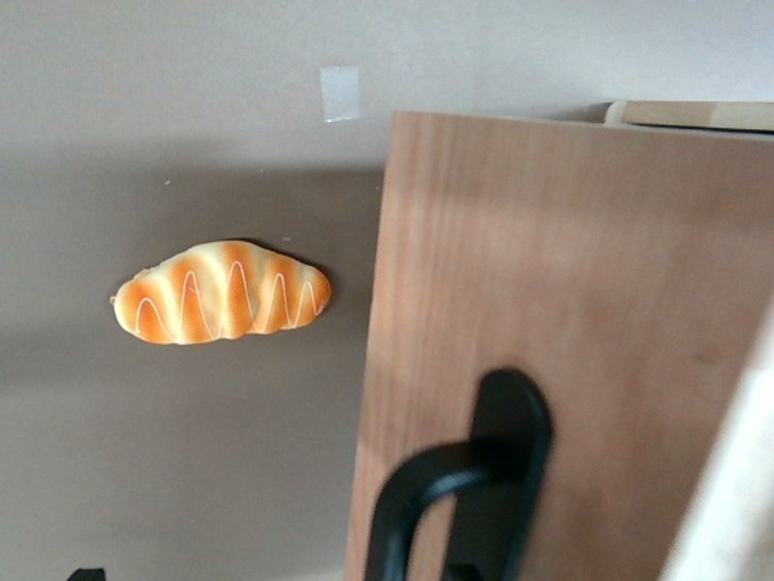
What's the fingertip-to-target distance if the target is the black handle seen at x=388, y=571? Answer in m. 0.034
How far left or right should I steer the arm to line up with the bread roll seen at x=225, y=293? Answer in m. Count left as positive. 0.042
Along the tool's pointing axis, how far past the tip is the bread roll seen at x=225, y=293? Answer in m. 0.196
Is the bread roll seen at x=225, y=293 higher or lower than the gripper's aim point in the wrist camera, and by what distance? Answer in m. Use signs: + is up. 0.063
